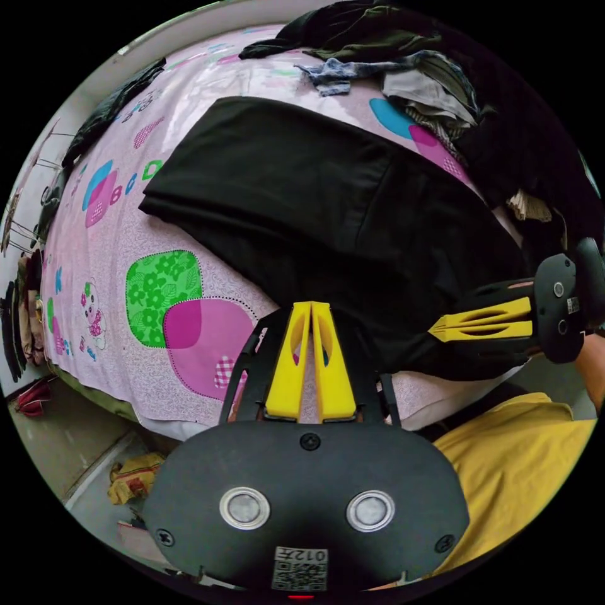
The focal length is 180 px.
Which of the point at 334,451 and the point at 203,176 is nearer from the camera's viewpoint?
the point at 334,451

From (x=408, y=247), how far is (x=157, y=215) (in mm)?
400

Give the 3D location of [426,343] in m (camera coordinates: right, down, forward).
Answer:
(0.180, 0.054, 0.220)

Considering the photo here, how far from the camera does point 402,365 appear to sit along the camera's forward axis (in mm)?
217

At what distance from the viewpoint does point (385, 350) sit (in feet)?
0.71

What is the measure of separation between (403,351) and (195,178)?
38.9cm

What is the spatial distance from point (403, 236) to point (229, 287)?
245 mm

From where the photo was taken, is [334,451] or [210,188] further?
[210,188]

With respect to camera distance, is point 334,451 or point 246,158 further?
point 246,158

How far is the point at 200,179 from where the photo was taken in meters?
0.19

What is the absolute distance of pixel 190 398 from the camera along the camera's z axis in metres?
0.24

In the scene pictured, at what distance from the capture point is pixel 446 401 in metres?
0.25

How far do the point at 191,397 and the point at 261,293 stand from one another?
218 millimetres

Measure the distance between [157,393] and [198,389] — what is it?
98 millimetres

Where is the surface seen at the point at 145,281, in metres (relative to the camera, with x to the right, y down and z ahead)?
(-0.262, -0.042, 0.222)

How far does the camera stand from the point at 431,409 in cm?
25.4

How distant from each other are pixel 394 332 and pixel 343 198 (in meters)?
0.19

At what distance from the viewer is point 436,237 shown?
21.5 cm

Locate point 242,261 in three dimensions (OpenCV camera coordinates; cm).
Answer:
(-7.8, -5.7, 21.1)

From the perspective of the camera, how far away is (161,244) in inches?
8.83

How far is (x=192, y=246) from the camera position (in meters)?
0.22
